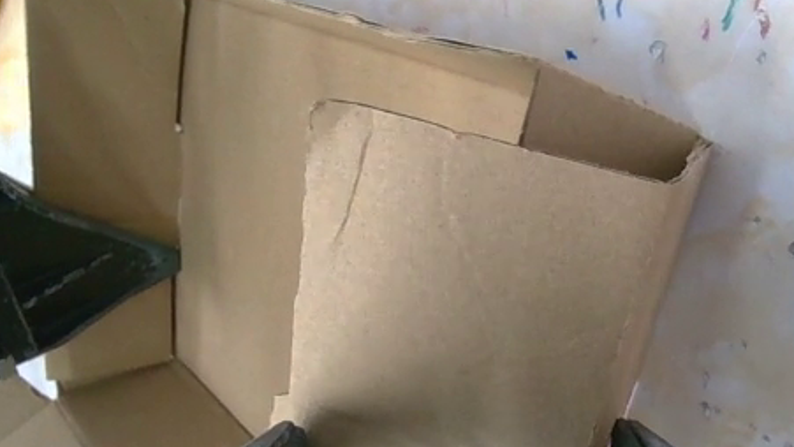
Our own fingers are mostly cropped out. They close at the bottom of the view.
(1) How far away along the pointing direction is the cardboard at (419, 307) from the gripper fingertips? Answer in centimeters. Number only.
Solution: 1.2
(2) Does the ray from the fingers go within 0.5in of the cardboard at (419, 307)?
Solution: no
